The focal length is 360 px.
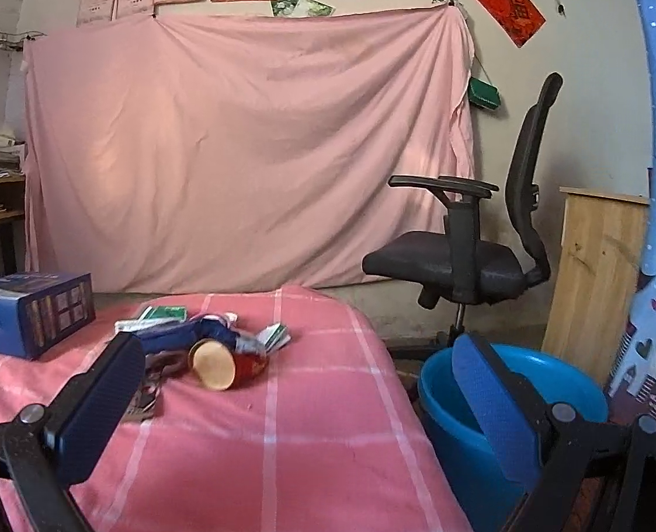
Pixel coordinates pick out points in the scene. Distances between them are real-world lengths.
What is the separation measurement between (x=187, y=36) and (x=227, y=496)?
4.872ft

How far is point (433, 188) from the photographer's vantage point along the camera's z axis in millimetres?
738

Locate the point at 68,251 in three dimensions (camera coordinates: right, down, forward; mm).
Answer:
(-1053, -37, 1187)

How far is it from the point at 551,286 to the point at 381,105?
1.21 meters

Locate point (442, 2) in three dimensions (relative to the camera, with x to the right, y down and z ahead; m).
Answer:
(0.532, -1.116, 1.186)

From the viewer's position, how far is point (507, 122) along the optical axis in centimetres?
137.6

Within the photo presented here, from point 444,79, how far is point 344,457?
1.41 m

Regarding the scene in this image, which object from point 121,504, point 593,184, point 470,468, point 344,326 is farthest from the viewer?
point 593,184

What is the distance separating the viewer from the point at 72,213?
1174 mm

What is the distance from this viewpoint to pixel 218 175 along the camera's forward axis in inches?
50.08

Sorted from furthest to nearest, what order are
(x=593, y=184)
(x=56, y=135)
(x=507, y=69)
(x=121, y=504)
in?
(x=593, y=184) → (x=507, y=69) → (x=56, y=135) → (x=121, y=504)

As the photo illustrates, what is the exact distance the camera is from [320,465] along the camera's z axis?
0.24 meters

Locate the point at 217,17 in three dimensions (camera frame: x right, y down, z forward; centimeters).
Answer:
(-42.3, -98.2, 112.2)

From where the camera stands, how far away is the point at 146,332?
304mm

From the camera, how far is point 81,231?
47.39 inches

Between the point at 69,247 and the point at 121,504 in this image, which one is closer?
the point at 121,504

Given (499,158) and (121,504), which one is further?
(499,158)

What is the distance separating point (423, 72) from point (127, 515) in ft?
4.99

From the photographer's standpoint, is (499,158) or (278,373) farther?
(499,158)

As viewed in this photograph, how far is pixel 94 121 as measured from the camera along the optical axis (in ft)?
3.68

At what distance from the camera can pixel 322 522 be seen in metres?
0.19

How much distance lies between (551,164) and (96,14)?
2.24 m

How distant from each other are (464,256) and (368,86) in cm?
84.2
